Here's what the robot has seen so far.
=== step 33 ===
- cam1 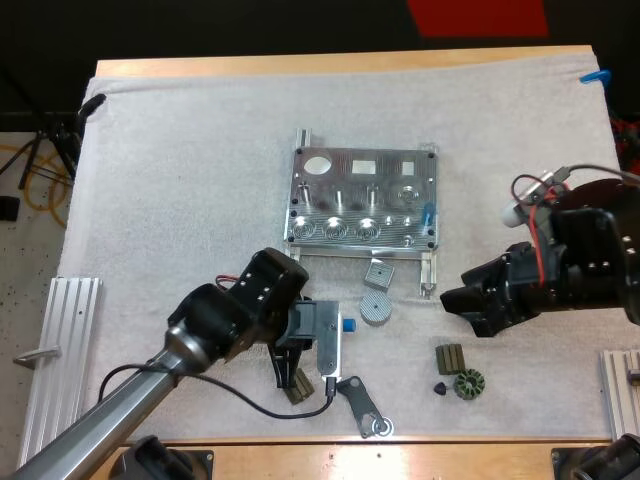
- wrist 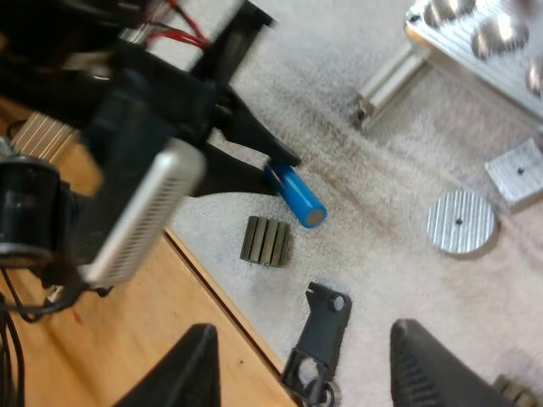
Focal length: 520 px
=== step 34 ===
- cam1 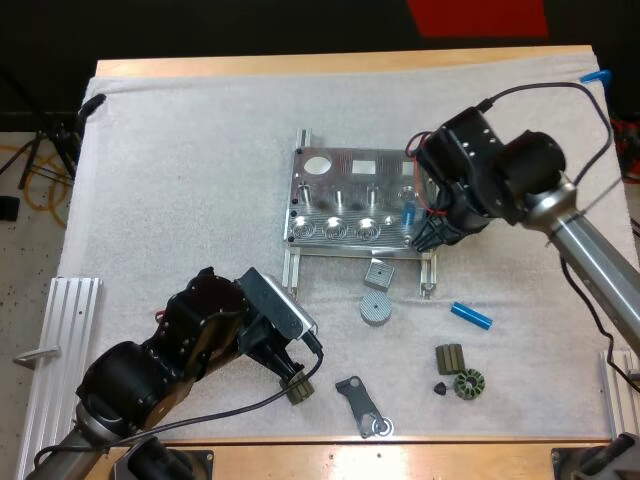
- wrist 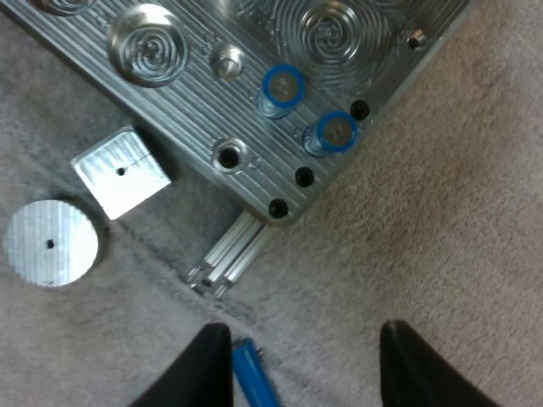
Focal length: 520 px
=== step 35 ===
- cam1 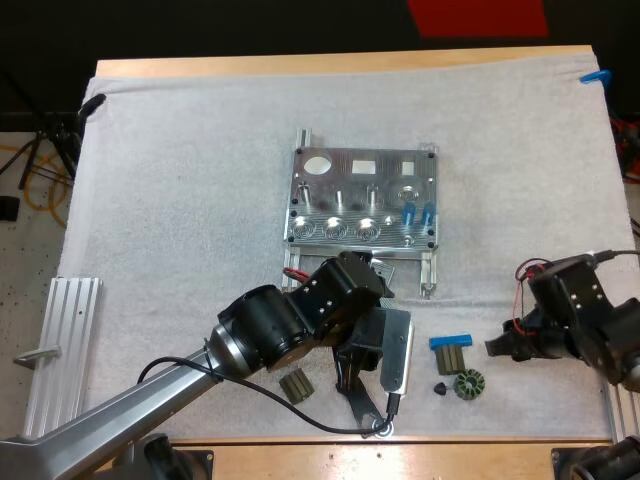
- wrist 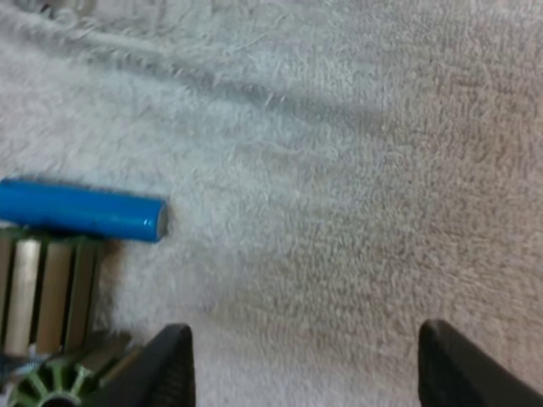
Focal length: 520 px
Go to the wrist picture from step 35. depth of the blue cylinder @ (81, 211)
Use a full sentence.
The z-distance from the camera to the blue cylinder @ (81, 211) is 201 millimetres.
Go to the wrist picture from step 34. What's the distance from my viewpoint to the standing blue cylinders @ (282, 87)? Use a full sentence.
The image puts the standing blue cylinders @ (282, 87) at a depth of 222 millimetres.
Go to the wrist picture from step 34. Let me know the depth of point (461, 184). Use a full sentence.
Point (461, 184) is at a depth of 342 millimetres.
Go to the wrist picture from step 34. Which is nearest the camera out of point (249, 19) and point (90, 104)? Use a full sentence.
Of point (249, 19) and point (90, 104), the one in front from the camera's view is point (249, 19).
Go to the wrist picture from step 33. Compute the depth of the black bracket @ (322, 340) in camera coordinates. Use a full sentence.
The camera sees the black bracket @ (322, 340) at a depth of 433 millimetres.
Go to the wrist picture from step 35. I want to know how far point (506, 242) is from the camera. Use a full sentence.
Judging by eye, point (506, 242) is 211 millimetres from the camera.
